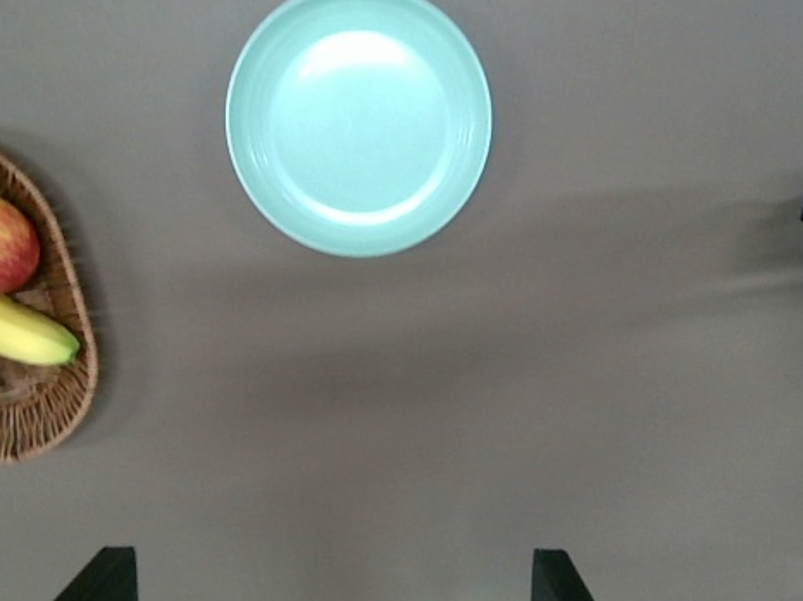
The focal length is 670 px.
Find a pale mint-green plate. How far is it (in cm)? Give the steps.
Location: (359, 116)
Edge pixels: (226, 119), (491, 119)
Size in the image = 491 - 226 = 265 px
Real size ≈ 19.8 cm
Depth = focal length * real size / size in the image = 670 * 19.8 / 265 = 50.1 cm
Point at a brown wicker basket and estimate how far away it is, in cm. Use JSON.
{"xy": [38, 390], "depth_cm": 56.9}
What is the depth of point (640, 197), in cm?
54.1
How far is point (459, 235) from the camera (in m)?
0.55
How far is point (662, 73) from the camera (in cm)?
51.2
